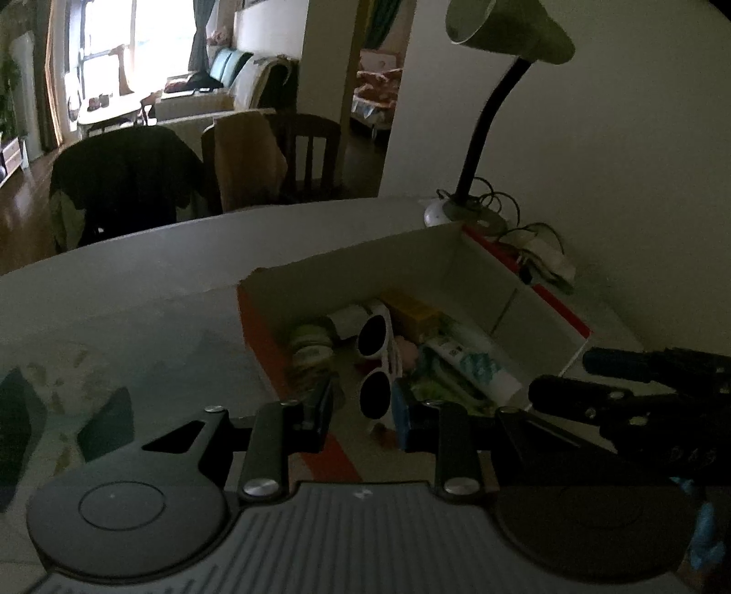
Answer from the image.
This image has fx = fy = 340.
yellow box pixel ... [414, 315]
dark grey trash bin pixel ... not found
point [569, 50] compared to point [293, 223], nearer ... point [569, 50]
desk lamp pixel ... [480, 137]
